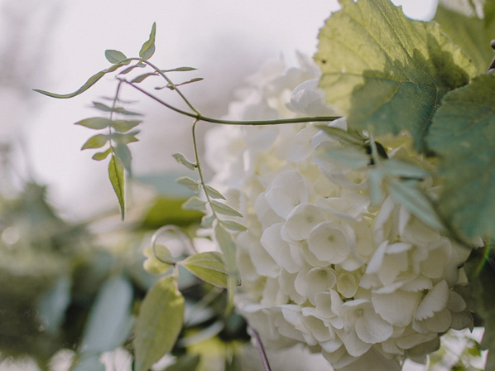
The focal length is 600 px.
What distance is the spot at [386, 249] from the camera at, in metres? Around 0.268 meters.
how far is the spot at [325, 309] from the white hydrangea flower head seen at [330, 238] in real life
[metres] Around 0.039 meters.
Can you measure the spot at [477, 36] to the spot at [386, 249], in metres? Around 0.143 meters.
Quick sanity check: the white hydrangea flower head more than 0.42 meters out from the camera? (yes/no) No.
Is the spot at [477, 36] less than 0.47 meters out from the lens? (yes/no) Yes.
I'd like the distance from the camera to the spot at [325, 309]. [metres] Around 0.304 meters.
Tell me how far into the scene the spot at [377, 330] sits, measured from the camera. [metres] Around 0.292 meters.
